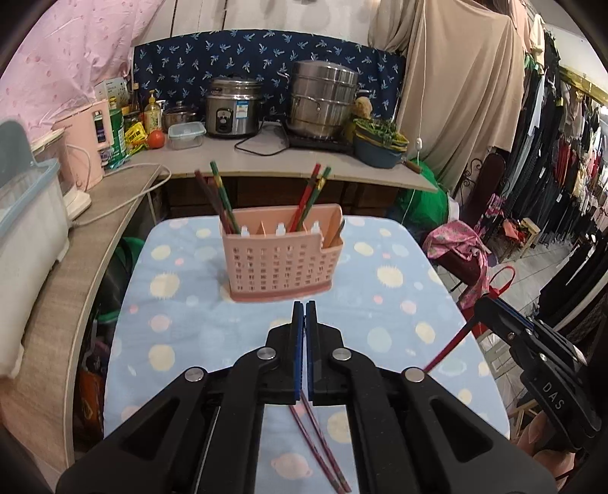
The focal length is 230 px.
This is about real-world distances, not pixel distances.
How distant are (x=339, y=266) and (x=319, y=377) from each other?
0.416 metres

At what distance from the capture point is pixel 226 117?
78.7cm

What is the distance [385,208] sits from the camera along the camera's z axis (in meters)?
1.061

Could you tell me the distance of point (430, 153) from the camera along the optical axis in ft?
4.150

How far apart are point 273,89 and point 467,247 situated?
4.324 feet

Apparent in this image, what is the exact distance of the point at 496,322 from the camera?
0.111m

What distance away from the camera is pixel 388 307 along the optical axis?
414 mm

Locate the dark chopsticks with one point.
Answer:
[313, 448]

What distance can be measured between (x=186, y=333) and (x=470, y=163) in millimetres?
1669

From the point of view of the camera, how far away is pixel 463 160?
3.721 ft

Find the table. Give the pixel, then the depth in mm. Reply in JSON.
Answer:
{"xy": [410, 273], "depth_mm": 495}

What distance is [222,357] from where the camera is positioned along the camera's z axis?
12.02 inches

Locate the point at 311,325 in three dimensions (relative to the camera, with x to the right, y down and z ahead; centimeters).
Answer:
(0.3, 3.5, 9.9)

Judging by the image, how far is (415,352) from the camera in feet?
1.140

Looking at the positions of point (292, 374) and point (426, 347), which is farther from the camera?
point (426, 347)

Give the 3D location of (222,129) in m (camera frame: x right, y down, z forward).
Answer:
(-0.333, -0.474, 0.820)

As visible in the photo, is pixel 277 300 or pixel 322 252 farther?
pixel 277 300

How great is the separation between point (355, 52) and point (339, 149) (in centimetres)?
62.4

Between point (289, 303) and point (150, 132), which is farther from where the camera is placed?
point (150, 132)
